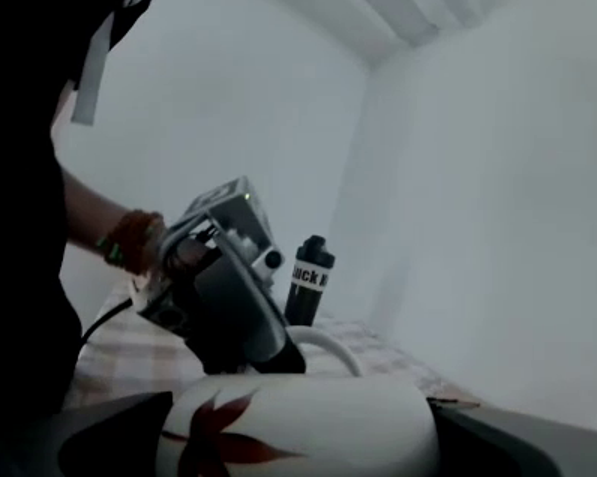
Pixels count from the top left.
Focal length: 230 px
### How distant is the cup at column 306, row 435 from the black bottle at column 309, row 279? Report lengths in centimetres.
42.4 cm.

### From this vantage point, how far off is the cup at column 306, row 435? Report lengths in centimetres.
4.9 cm.

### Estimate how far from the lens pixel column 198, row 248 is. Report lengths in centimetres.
16.4 cm.

